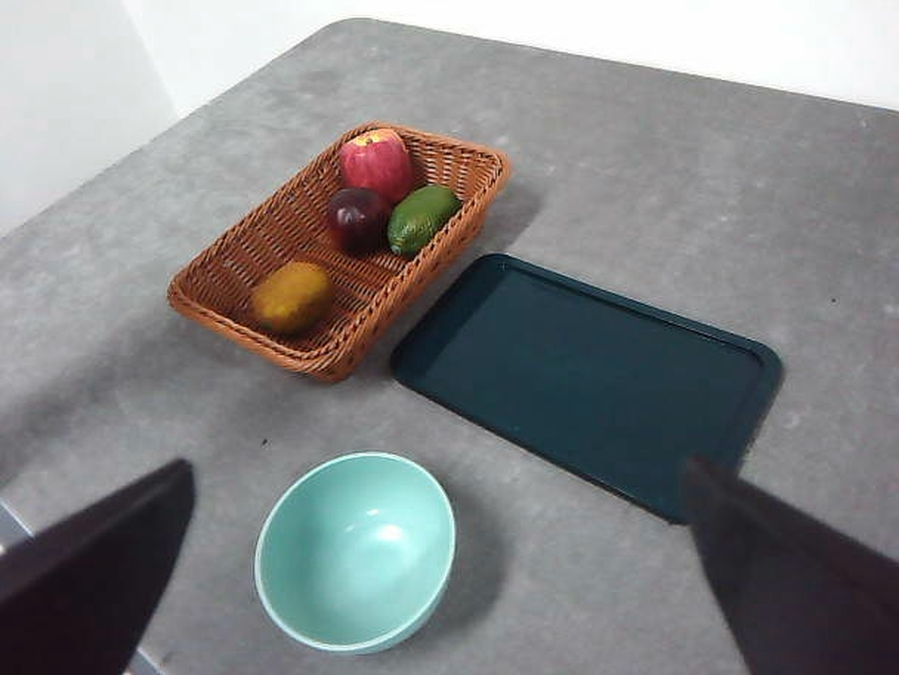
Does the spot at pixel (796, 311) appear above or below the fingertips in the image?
In the image, the spot at pixel (796, 311) is above the fingertips.
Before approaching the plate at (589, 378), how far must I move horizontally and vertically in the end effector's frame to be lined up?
You'd move 0.115 m right and 0.155 m down.
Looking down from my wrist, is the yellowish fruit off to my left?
yes
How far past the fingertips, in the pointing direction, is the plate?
0.352 m forward.
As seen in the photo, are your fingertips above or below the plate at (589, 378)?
The fingertips appear below the plate at (589, 378) in the photo.
